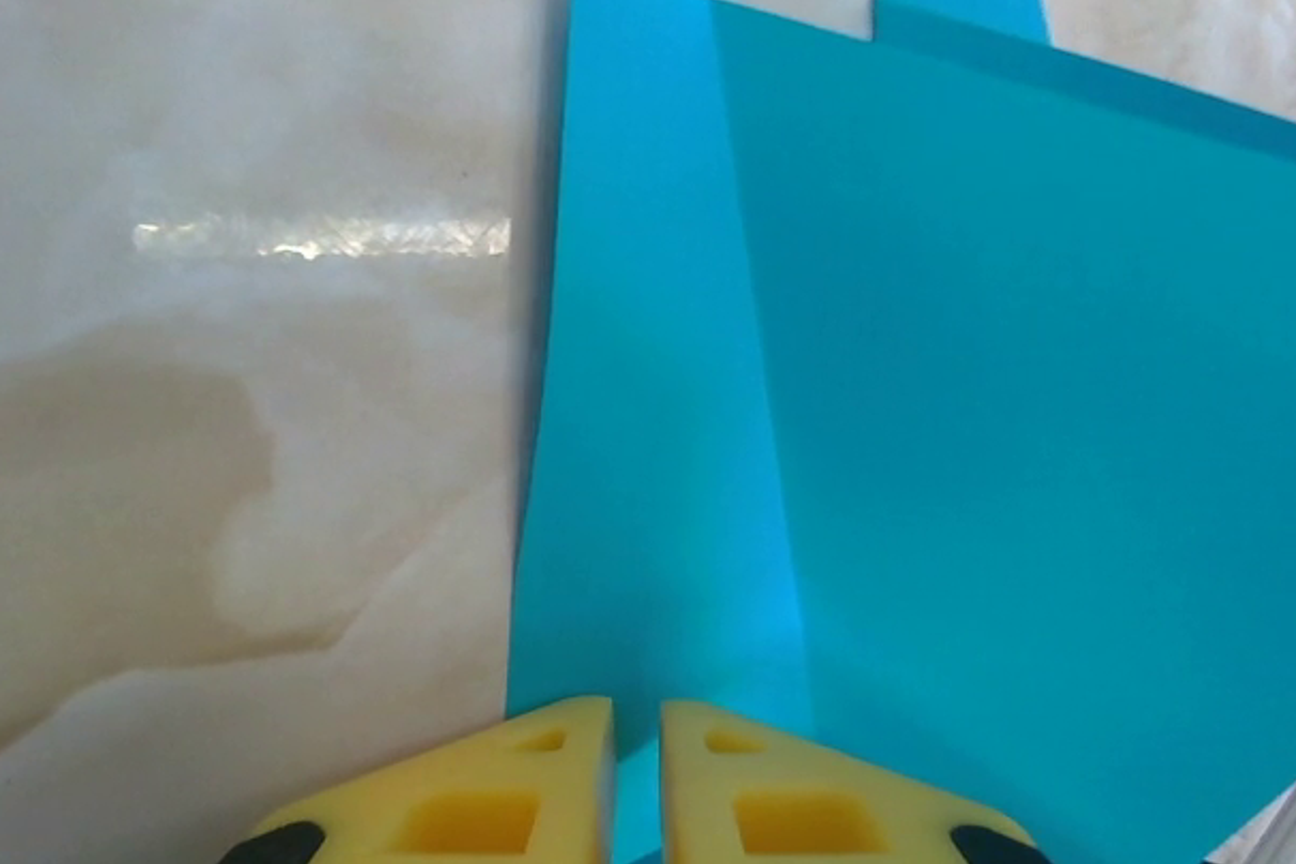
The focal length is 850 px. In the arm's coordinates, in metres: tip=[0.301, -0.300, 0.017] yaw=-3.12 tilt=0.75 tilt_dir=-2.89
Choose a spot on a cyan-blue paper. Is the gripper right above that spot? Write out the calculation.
Cyan-blue paper: pixel (922, 383)
Spot straight below the gripper: (637, 737)
Error right in the image ≈ 0.021 m
Error up in the image ≈ 0.041 m
Image right, in the arm's axes = (cos(yaw), sin(yaw)) = (cos(-3.12), sin(-3.12)) = (-1.000, -0.022)
Image up, in the arm's axes = (-sin(yaw), cos(yaw)) = (0.022, -1.000)
Move = error right × image right + error up × image up = 0.021 × (-1.000, -0.022) + 0.041 × (0.022, -1.000) = (-0.020, -0.041) m
New position = tip + move = (0.301, -0.300) + (-0.020, -0.041) = (0.281, -0.341) m
Distance to move = √((-0.020)² + (-0.041)²) = 0.046 m
Lined up (within 0.02 m)? 0.046 ≥ 0.02, so no
